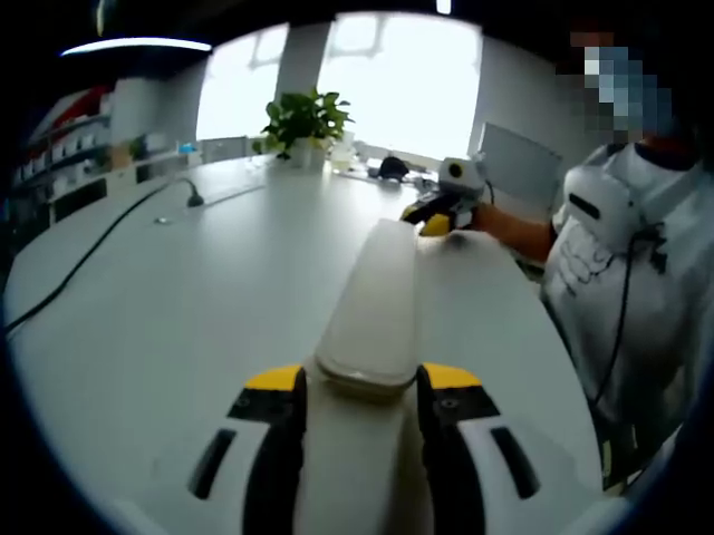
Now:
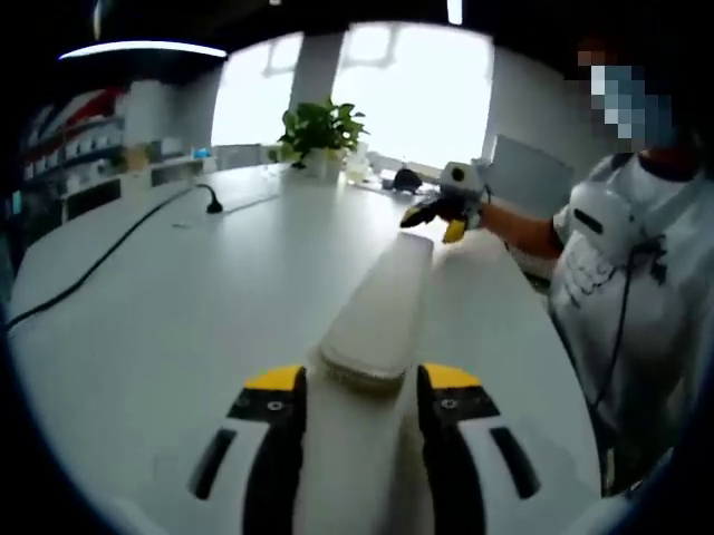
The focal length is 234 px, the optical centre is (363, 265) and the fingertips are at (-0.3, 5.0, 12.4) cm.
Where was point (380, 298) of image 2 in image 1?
[373, 293]
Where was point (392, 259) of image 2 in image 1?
[382, 249]
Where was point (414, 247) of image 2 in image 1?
[403, 237]
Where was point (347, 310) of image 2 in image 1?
[342, 307]
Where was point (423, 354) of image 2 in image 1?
[421, 354]
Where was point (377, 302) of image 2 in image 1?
[371, 298]
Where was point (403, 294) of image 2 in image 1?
[392, 288]
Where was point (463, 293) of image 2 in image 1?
[457, 288]
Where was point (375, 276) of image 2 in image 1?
[366, 268]
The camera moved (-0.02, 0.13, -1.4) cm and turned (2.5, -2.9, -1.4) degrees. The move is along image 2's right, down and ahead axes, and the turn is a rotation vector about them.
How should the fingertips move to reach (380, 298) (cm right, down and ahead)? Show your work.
Same point in image 1: (373, 293)
Lens distortion: small
With the camera's turn undone = (373, 293) rotated by (-2.5, 2.9, 1.4) degrees = (384, 304)
Shift in y = 304 − 298 = 6 px, too small to triangulate
Depth by eye ≈ 18.5 cm
Right of the camera = (x − centre x) × depth / focal length = (380 − 363) × 18.5 / 234 = 1.3 cm
Down from the camera = (y − centre y) × depth / focal length = (298 − 265) × 18.5 / 234 = 2.6 cm
Offset = (right, down, depth) − fingertips = (1.3, 2.6, 18.5) − (-0.3, 5.0, 12.4) = (1.6, -2.4, 6.1) cm
Is that point where the fingertips would close? no
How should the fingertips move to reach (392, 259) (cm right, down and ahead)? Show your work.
Same point in image 1: (382, 249)
Lens distortion: small
With the camera's turn undone = (382, 249) rotated by (-2.5, 2.9, 1.4) degrees = (394, 260)
Shift in x = 394 − 392 = 2 px, too small to triangulate
Depth by eye ≈ 24.9 cm
Right of the camera = (x − centre x) × depth / focal length = (392 − 363) × 24.9 / 234 = 3.1 cm
Down from the camera = (y − centre y) × depth / focal length = (259 − 265) × 24.9 / 234 = -0.6 cm
Offset = (right, down, depth) − fingertips = (3.1, -0.6, 24.9) − (-0.3, 5.0, 12.4) = (3.4, -5.6, 12.5) cm
Is that point where the fingertips would close? no
